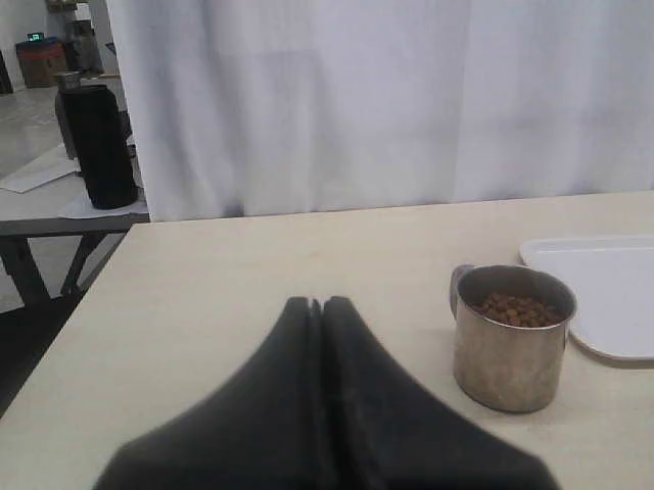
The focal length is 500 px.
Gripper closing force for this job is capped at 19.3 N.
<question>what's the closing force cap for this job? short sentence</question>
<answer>The closing force is capped at 19.3 N.</answer>
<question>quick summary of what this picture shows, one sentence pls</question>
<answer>A dark gripper reaches over a pale tabletop holding a metal mug of brown pellets and a flat white tray, with a light curtain behind and a black cylinder off to the left.</answer>
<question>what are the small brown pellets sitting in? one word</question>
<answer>Mug</answer>
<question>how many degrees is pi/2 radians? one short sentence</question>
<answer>Pi/2 radians is 90 degrees.</answer>
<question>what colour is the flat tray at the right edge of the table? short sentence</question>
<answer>The tray is white.</answer>
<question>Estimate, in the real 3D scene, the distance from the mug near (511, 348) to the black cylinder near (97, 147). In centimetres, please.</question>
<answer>64.2</answer>
